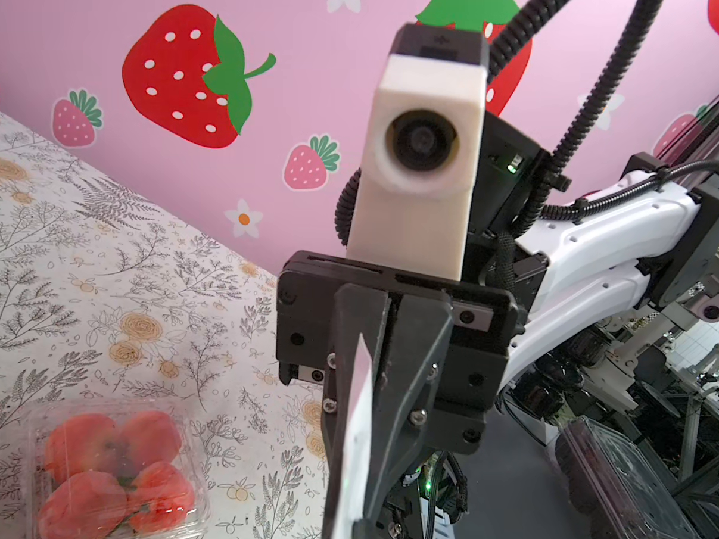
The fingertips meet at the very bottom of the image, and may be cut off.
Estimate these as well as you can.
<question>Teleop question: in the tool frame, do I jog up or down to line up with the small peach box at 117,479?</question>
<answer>To aim directly at the small peach box at 117,479, the end effector must shift, in its own frame, down.</answer>
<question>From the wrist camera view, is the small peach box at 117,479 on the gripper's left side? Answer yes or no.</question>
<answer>yes</answer>
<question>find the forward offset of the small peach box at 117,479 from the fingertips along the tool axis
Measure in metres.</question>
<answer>Along the gripper's pointing direction, the small peach box at 117,479 lies ahead of the fingertips by 0.111 metres.</answer>
